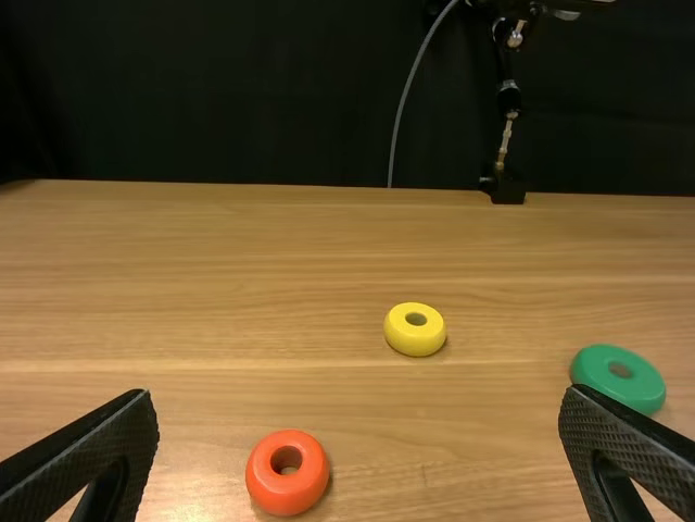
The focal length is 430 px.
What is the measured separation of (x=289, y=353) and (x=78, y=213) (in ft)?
1.135

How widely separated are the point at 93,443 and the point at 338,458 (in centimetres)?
19.9

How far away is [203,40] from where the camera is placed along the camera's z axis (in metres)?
0.594

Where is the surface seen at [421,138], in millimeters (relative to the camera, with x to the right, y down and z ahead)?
(115, -195, 689)

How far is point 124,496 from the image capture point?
0.228 feet

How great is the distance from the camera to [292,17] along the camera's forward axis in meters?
0.589

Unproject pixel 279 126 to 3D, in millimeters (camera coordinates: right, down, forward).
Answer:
(-112, -207, 666)

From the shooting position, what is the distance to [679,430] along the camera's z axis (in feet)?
0.898

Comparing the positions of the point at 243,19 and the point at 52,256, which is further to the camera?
the point at 243,19

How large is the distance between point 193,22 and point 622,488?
2.237 ft

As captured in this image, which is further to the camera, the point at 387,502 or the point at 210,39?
the point at 210,39

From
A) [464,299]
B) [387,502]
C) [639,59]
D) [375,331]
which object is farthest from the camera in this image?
[639,59]

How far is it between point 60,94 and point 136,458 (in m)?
0.722

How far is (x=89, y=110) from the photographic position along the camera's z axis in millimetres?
629

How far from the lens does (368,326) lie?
34.7 centimetres

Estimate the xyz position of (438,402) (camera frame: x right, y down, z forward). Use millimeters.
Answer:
(58, 96, 283)

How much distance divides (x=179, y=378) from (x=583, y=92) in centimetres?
72.3

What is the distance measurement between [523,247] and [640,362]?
0.673 ft

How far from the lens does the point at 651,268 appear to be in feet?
1.507

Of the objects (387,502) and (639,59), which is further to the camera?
(639,59)

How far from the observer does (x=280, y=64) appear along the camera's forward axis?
2.033 feet

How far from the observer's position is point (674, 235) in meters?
0.537

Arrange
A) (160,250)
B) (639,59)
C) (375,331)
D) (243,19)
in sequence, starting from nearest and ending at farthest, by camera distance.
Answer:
1. (375,331)
2. (160,250)
3. (243,19)
4. (639,59)
